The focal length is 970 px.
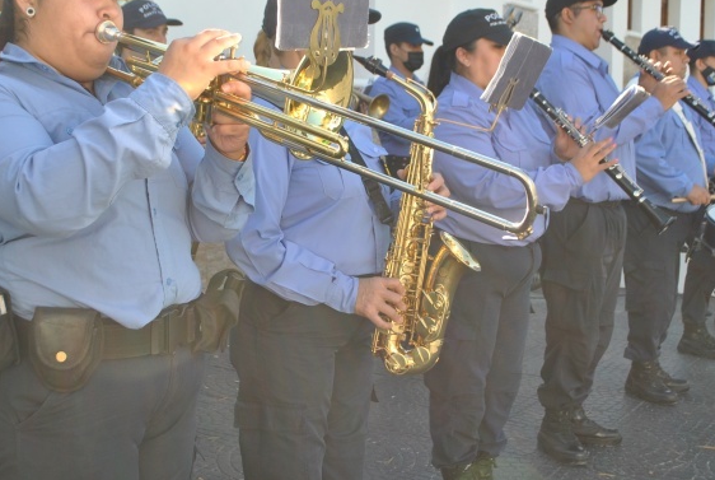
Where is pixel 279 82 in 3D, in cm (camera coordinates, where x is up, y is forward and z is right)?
(39, 238, -19)

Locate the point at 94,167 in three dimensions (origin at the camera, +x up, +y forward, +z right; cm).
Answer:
(15, 200, -55)

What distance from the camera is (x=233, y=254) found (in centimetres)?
309

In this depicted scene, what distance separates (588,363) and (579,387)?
131 mm

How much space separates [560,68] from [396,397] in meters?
2.14

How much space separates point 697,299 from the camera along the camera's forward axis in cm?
712

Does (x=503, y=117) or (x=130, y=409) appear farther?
(x=503, y=117)

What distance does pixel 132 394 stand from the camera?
2.28 meters

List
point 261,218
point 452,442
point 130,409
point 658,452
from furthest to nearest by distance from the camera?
point 658,452, point 452,442, point 261,218, point 130,409

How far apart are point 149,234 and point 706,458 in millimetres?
3570

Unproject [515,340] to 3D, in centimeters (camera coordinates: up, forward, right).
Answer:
(-42, 410, 66)

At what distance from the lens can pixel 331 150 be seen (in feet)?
8.05

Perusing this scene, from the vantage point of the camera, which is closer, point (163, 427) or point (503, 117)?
point (163, 427)

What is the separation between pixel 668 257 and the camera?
230 inches

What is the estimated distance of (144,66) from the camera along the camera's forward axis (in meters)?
2.48

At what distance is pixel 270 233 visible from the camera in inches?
118

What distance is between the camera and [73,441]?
2.21m

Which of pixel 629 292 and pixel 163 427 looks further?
pixel 629 292

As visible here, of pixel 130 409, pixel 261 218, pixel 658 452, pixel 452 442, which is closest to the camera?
pixel 130 409

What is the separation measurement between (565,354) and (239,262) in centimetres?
219

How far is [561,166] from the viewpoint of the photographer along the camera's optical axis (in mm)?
3991

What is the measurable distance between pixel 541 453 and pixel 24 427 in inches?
126

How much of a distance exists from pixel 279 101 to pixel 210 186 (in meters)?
0.28
